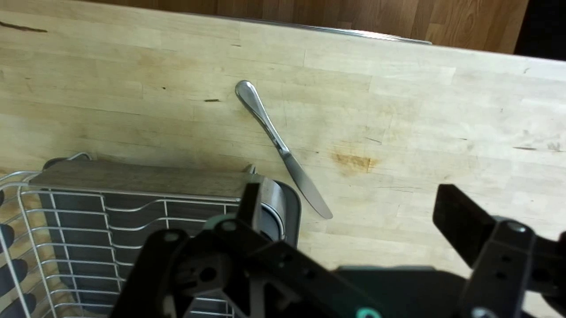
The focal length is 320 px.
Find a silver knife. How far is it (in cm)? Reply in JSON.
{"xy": [246, 93], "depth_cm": 43.7}
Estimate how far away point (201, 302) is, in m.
0.527
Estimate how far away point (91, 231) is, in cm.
47.9
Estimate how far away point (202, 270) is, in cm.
11.2
